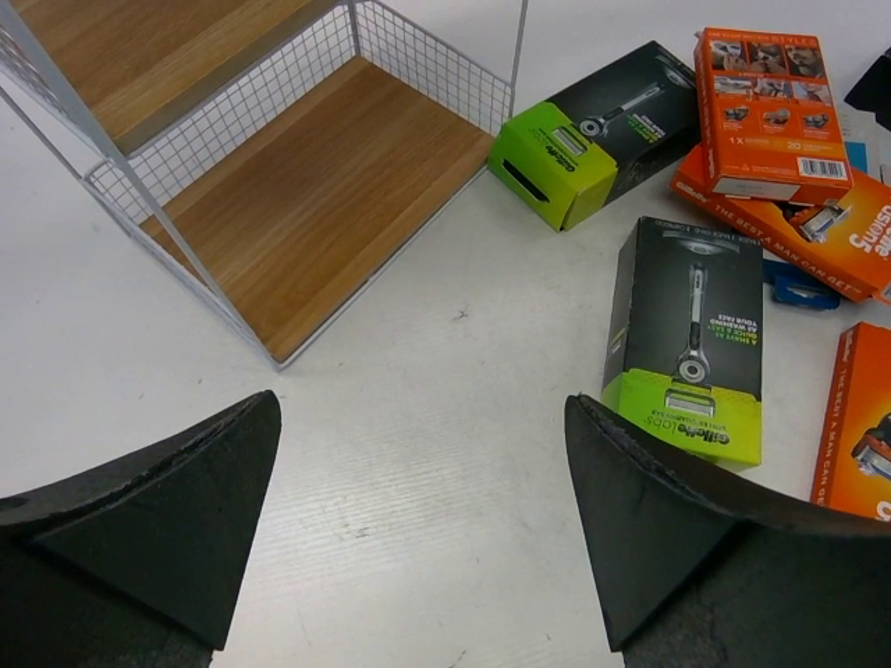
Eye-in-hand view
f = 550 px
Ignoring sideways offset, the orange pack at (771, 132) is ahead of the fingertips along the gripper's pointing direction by 31.9 cm.
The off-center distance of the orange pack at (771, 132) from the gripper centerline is 26.0 cm right.
